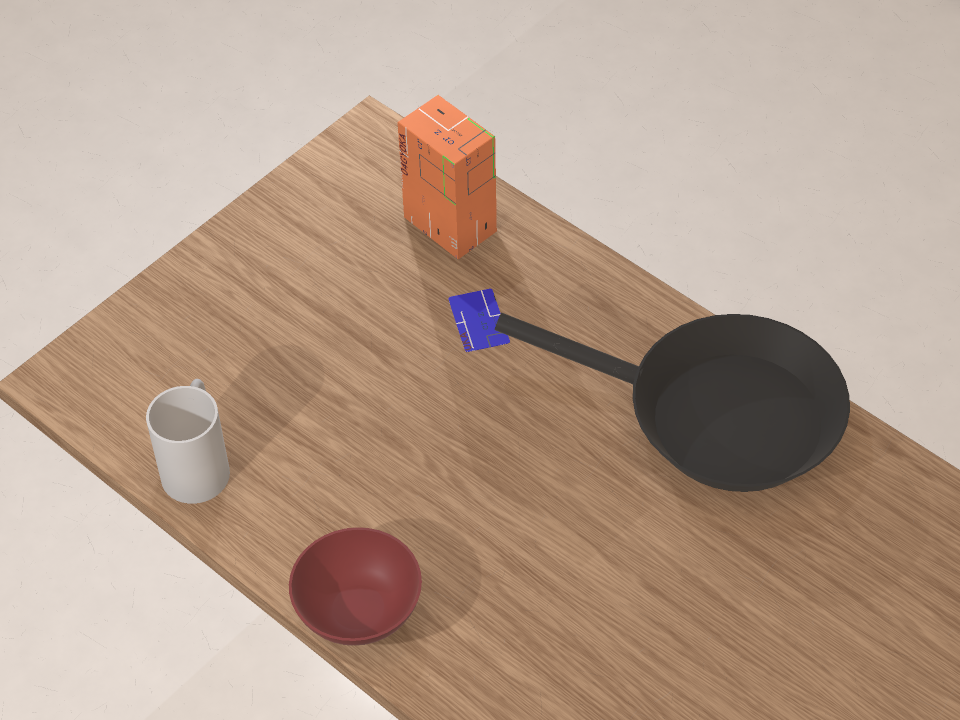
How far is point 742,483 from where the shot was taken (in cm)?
223.8

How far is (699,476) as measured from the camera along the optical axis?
2195mm

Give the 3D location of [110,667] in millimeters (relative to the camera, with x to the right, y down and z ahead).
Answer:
(-541, 450, 2987)

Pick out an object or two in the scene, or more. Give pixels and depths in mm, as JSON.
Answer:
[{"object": "box", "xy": [448, 176], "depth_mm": 2349}, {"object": "card", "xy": [477, 320], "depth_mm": 2392}]

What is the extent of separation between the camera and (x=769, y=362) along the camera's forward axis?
2.341 metres

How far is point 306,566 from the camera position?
7.030 feet

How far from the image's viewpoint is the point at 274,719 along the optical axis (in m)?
2.930

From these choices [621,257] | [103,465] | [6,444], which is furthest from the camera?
[6,444]

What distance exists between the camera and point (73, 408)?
2.323 m

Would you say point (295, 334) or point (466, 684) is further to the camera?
point (295, 334)

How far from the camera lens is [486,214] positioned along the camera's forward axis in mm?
2437

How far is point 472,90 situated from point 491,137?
1.391m

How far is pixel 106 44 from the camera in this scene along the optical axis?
3811 mm

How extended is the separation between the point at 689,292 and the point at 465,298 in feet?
3.492

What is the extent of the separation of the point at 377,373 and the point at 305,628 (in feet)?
1.128

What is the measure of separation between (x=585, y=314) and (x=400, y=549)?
0.412 meters

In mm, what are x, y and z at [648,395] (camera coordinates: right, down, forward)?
(189, 40, 2294)

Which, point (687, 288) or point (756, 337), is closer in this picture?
point (756, 337)
